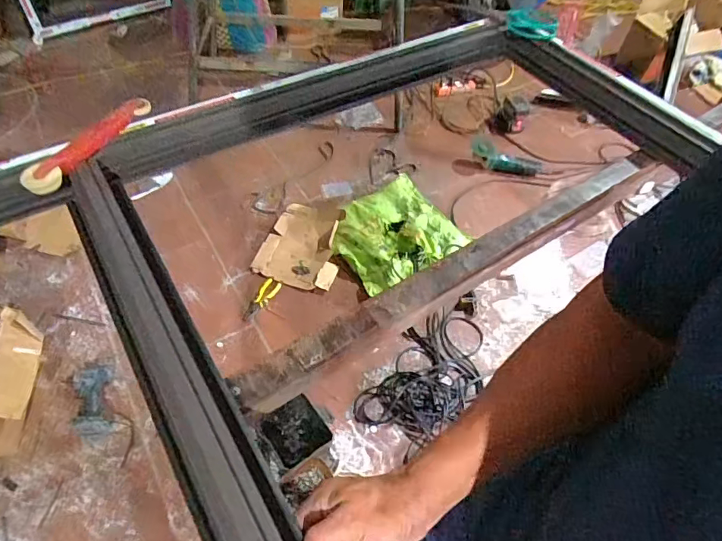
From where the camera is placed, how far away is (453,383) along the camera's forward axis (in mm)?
1440

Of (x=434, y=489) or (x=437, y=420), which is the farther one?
(x=437, y=420)

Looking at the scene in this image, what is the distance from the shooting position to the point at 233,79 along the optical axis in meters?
2.12

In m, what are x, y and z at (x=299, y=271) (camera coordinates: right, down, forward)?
(-0.204, 0.004, 1.627)

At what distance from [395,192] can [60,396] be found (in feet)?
4.18

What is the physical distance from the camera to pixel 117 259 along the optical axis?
1.724 ft

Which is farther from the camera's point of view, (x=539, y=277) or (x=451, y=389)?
(x=539, y=277)

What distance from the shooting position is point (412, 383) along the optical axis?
1426mm

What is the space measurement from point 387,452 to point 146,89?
1.99m

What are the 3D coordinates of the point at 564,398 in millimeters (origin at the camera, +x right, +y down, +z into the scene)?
(162, 102, 403)

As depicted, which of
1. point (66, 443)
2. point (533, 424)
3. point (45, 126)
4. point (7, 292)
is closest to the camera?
point (533, 424)

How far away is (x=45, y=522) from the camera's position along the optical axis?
112.6cm

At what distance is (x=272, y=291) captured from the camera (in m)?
1.57

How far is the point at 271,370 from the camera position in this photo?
0.52 metres

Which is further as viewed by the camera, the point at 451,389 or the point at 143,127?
the point at 451,389

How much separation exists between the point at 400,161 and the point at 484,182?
0.34 meters

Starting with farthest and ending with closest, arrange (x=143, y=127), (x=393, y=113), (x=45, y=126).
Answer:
1. (x=393, y=113)
2. (x=45, y=126)
3. (x=143, y=127)

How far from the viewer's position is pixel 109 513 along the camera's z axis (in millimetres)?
1156

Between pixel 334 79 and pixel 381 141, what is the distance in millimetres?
1313

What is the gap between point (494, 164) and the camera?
2.03 meters

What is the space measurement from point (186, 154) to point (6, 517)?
3.453 ft

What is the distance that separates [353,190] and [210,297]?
0.70 metres

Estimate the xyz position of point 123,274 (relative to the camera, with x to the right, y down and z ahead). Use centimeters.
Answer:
(-25.3, 0.4, 51.0)
